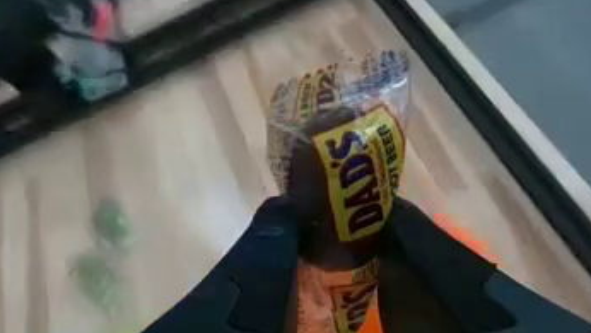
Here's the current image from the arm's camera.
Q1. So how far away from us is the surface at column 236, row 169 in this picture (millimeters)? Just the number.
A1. 522

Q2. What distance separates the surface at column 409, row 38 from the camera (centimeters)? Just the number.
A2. 54

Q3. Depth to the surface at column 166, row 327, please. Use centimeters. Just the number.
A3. 6

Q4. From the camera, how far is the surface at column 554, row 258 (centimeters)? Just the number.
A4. 40

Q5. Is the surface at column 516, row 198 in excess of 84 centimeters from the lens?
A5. No

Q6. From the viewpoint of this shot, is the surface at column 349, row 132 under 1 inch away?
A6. No

